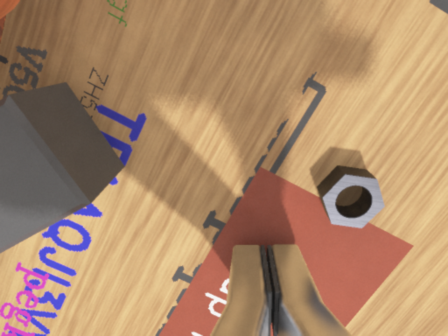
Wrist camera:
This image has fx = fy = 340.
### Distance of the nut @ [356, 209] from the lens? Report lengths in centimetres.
10.6 cm

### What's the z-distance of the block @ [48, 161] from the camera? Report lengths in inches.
3.0 in

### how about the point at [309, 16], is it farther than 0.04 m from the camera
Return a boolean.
true

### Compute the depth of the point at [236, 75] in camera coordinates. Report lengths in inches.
3.8 in

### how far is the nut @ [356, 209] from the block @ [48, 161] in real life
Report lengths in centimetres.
8.6 cm

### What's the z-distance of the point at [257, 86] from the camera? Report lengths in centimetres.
9.9 cm

